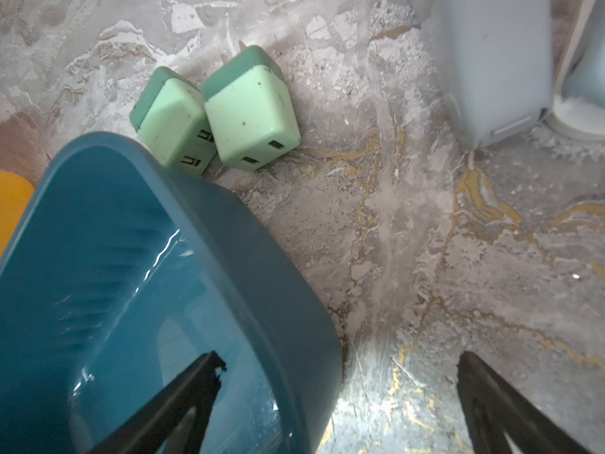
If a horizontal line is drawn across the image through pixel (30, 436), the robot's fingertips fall above it.
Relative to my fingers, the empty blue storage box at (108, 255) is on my left.
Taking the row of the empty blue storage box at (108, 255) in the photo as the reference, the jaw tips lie below it.
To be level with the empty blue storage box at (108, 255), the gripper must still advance 0.065 meters.
